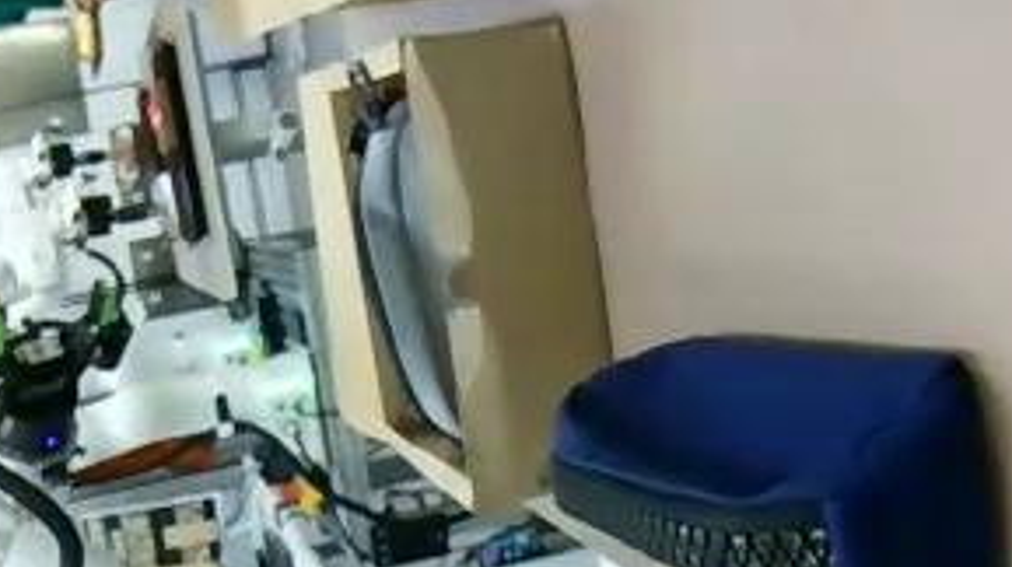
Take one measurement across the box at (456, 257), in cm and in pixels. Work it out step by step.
Actual size: about 23.8 cm
Edge pixels: (429, 39), (488, 508)
Size in pixels = sqrt((488 - 429)^2 + (508 - 39)^2) = 473 px
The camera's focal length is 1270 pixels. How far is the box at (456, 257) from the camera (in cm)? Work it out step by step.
Distance from the camera = focal length * actual size / size in pixels = 1270 * 23.8 / 473 = 63.9 cm
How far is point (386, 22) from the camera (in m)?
0.917
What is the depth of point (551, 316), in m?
0.631
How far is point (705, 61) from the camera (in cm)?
48.0
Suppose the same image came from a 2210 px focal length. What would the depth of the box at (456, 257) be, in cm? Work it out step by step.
Distance from the camera = focal length * actual size / size in pixels = 2210 * 23.8 / 473 = 111.2 cm
